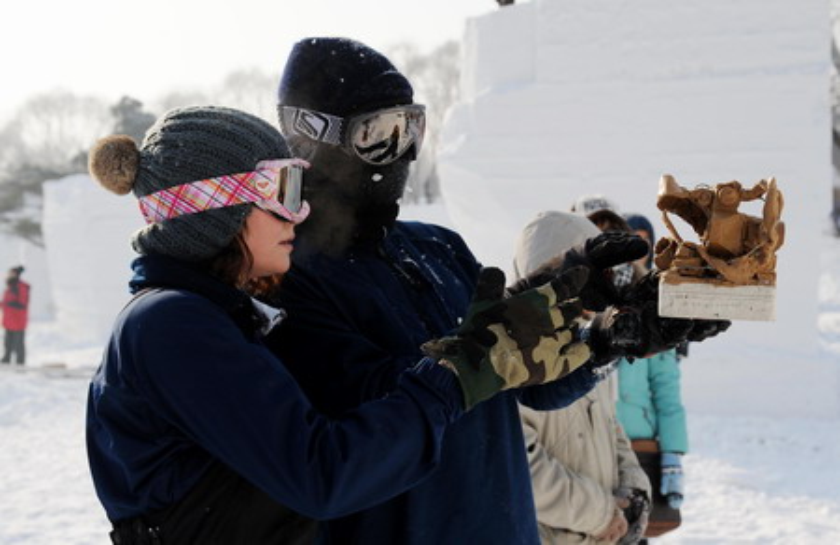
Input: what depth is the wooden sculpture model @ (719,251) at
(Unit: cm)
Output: That's 233.6cm.
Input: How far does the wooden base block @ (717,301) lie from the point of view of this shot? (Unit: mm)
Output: Roughly 2233mm.
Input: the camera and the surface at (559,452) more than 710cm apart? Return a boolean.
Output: false
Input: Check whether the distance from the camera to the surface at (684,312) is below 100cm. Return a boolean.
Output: false
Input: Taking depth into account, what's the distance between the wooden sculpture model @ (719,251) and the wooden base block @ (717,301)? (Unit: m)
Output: The distance is about 0.134m.
